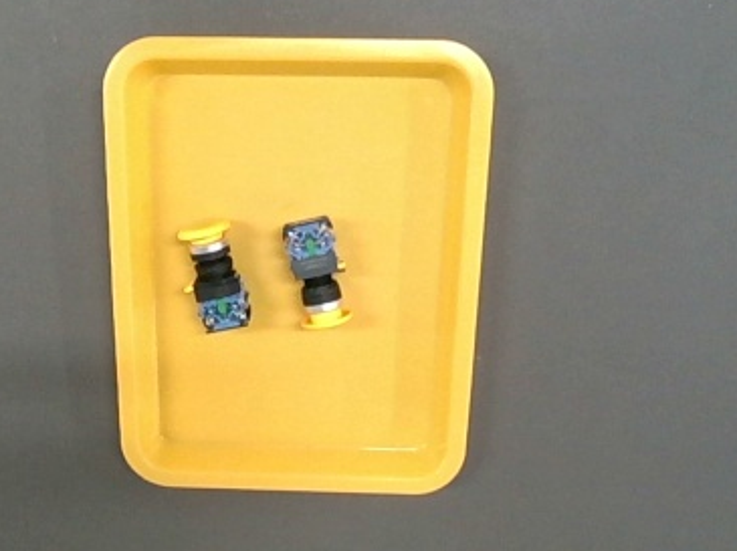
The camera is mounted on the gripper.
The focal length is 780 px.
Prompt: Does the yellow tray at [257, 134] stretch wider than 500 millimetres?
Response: no

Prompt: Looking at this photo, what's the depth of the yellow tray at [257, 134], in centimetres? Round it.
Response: From the lens, the yellow tray at [257, 134] is about 56 centimetres away.

